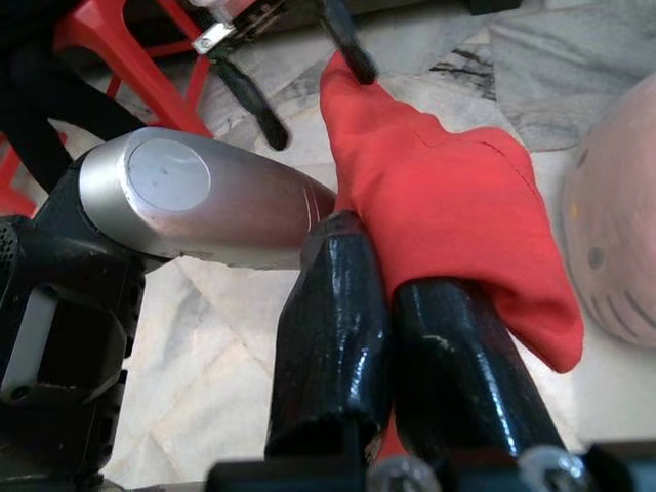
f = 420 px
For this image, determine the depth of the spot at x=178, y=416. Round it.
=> 93 cm
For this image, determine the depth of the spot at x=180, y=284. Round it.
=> 107 cm
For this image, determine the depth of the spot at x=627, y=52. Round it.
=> 95 cm
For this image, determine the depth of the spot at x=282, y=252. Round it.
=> 34 cm
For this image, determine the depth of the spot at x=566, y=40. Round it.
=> 101 cm
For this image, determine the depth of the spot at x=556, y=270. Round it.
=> 7 cm
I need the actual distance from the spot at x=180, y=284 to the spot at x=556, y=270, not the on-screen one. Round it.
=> 109 cm
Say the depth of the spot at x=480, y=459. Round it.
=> 5 cm
